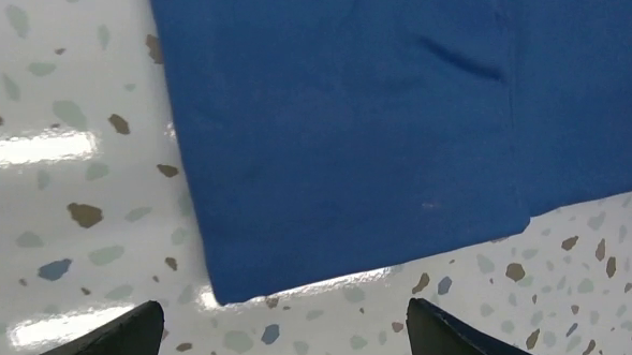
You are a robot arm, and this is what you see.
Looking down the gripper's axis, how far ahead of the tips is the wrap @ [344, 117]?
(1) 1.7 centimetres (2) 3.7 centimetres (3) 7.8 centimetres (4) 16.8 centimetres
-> 4
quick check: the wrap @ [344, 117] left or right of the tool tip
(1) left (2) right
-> 2
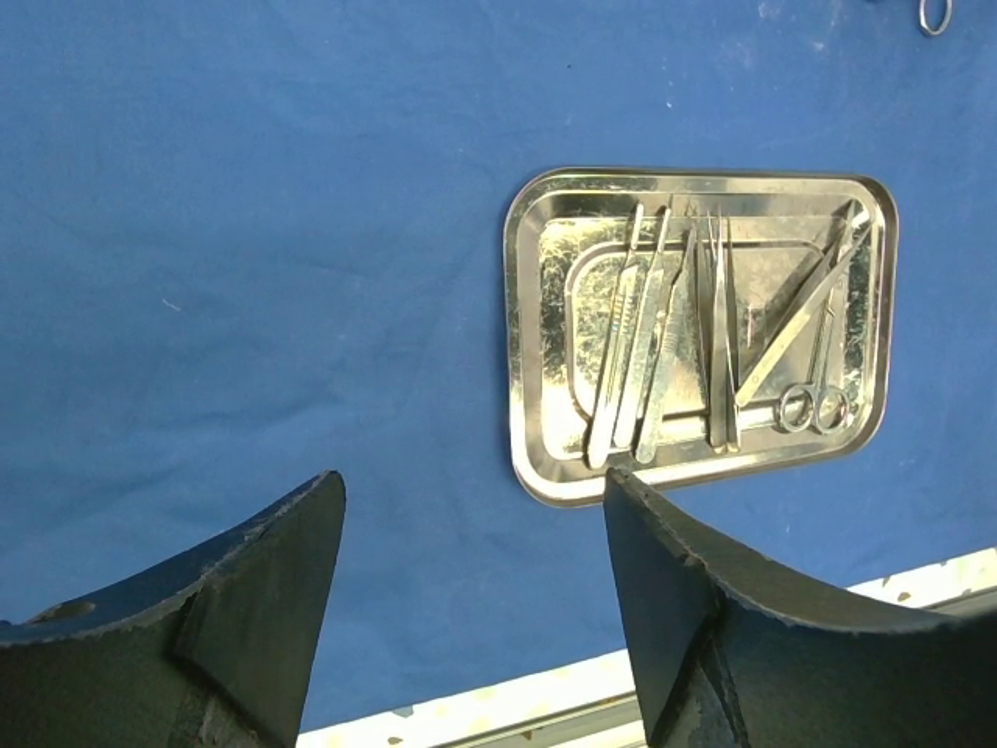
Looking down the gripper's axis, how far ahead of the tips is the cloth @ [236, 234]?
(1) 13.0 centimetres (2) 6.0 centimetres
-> 1
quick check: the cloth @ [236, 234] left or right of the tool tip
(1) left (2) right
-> 1
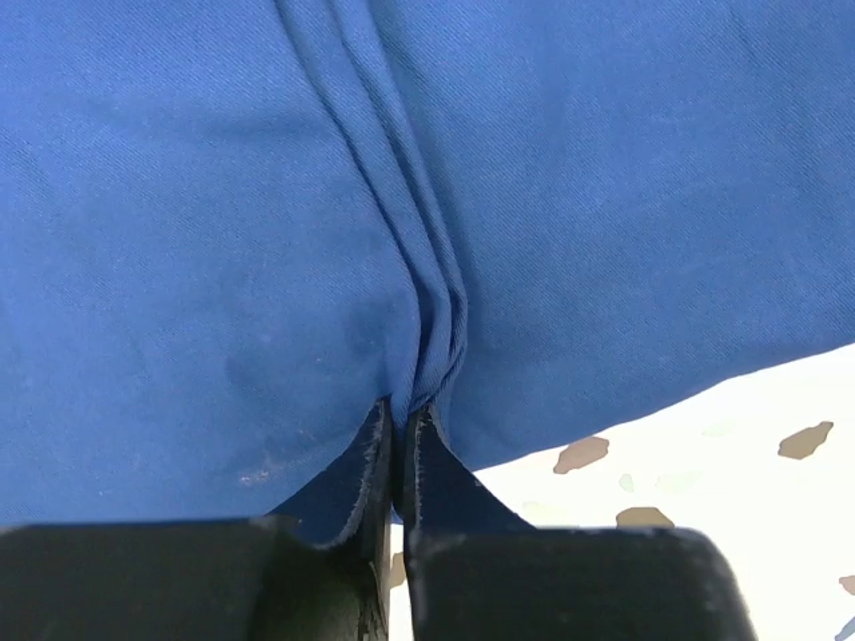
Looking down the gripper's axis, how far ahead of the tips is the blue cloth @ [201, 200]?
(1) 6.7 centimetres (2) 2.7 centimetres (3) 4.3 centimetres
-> 3
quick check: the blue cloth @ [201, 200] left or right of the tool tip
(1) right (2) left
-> 2
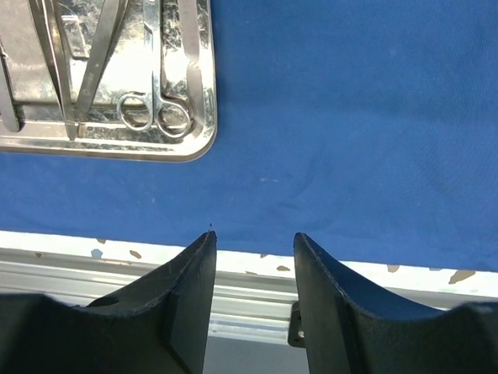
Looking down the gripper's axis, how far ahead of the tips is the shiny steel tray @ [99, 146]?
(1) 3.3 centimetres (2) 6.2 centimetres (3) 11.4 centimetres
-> 3
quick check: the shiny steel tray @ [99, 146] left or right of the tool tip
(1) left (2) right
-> 1
